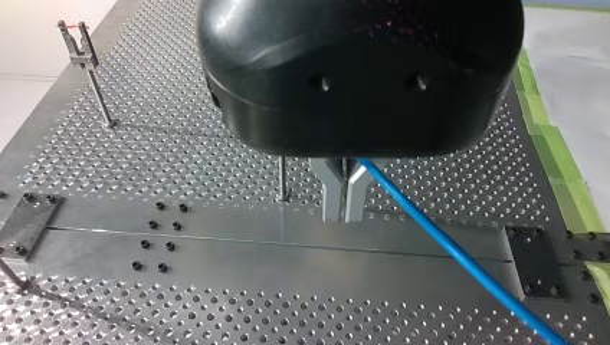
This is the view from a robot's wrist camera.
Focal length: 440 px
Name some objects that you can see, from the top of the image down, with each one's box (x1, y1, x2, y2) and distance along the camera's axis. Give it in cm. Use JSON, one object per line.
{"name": "metal post with fork", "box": [58, 20, 117, 128], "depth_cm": 58.4}
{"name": "thin metal rod", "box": [86, 69, 115, 128], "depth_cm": 67.2}
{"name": "thin metal rod", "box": [278, 155, 288, 201], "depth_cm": 55.9}
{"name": "thin metal rod", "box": [0, 257, 27, 289], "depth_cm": 46.0}

